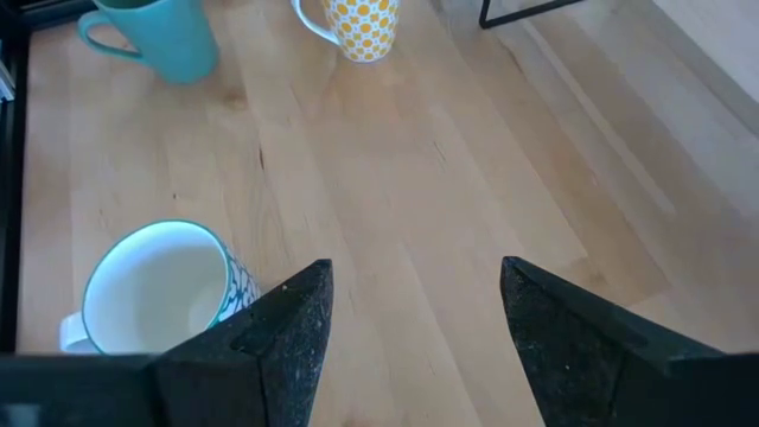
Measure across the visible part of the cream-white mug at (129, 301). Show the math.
Actual size ≈ 10.8 cm
Opposite edges: (60, 338), (228, 249)
Apparent size = √((228 − 60)² + (338 − 249)²) = 190 px
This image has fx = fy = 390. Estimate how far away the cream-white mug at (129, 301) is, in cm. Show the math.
Depth = focal length × actual size / apparent size = 390 × 10.8 / 190 = 22.2 cm
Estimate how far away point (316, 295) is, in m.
0.082
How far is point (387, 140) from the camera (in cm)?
38.0
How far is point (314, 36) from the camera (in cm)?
44.4
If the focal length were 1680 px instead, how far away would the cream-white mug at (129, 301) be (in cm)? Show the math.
Depth = focal length × actual size / apparent size = 1680 × 10.8 / 190 = 95.5 cm
